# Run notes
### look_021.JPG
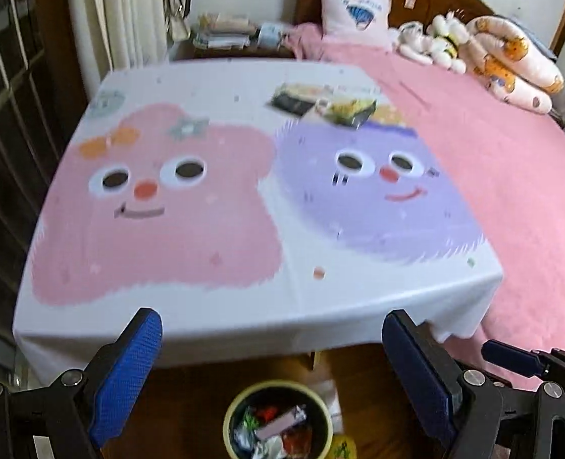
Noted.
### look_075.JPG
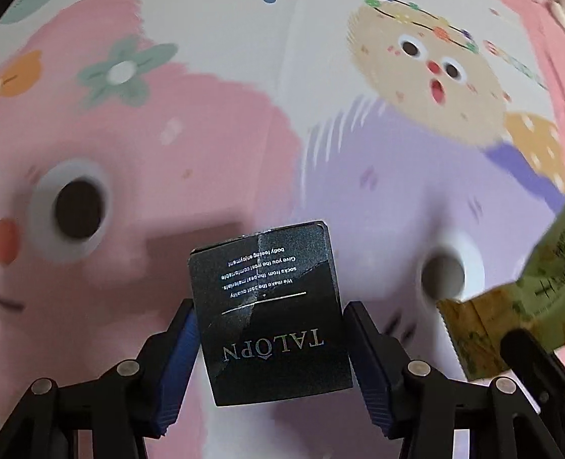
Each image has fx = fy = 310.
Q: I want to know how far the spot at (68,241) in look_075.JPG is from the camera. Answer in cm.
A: about 16.4 cm
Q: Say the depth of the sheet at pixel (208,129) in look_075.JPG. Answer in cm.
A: about 19.3 cm
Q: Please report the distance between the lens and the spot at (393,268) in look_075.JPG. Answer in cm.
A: about 19.4 cm
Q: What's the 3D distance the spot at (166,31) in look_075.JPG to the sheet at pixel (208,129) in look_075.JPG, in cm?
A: about 10.6 cm
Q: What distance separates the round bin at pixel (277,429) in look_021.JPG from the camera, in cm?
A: about 66.0 cm
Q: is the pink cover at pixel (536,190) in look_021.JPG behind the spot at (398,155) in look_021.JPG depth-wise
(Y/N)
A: Y
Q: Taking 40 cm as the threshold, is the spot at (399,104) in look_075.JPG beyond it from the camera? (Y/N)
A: N
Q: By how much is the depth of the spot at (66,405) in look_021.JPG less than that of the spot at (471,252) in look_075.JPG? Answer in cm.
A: 15.0 cm
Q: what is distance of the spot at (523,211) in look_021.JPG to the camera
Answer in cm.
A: about 76.1 cm
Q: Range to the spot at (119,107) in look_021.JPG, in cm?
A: about 55.1 cm
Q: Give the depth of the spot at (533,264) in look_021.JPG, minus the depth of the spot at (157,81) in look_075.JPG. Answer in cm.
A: 43.8 cm
